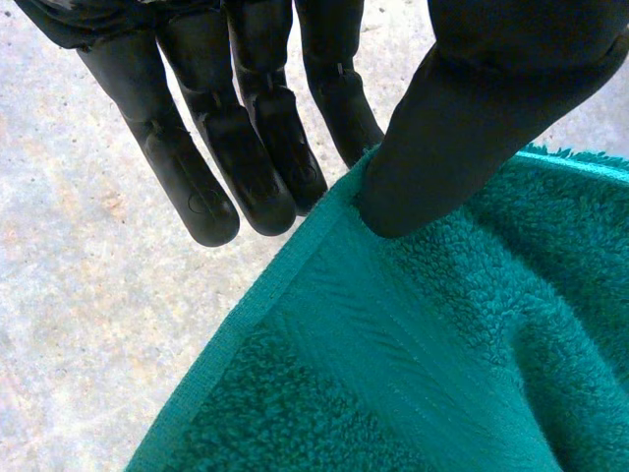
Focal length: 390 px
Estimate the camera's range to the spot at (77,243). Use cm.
58.8 centimetres

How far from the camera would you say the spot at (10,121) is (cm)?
60.0 centimetres

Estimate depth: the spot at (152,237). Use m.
0.618 metres

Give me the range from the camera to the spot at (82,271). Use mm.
581 millimetres

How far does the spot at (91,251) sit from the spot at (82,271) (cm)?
3.4 centimetres

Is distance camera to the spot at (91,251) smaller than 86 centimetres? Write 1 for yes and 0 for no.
1

